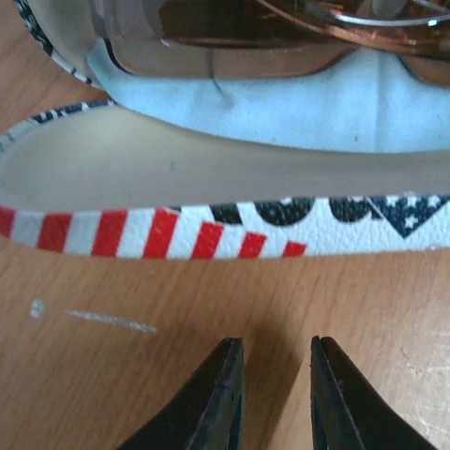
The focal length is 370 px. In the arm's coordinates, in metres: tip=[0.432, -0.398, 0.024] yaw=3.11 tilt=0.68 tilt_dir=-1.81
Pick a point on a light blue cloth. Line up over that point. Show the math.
Light blue cloth: pixel (369, 109)
Going straight down, the gripper lands at: (272, 356)
Offset right in the picture ≈ 0.025 m
Offset up in the picture ≈ 0.068 m
Picture right, in the arm's axes = (cos(yaw), sin(yaw)) = (cos(3.11), sin(3.11)) = (-1.000, 0.032)
Picture up, in the arm's axes = (-sin(yaw), cos(yaw)) = (-0.032, -1.000)
Move = offset right × picture right + offset up × picture up = 0.025 × (-1.000, 0.032) + 0.068 × (-0.032, -1.000) = (-0.027, -0.067) m
Target = tip + move = (0.432, -0.398) + (-0.027, -0.067) = (0.405, -0.465) m
Distance to move = √((-0.027)² + (-0.067)²) = 0.072 m
Lined up to begin with (within 0.02 m)? 0.072 ≥ 0.02, so no
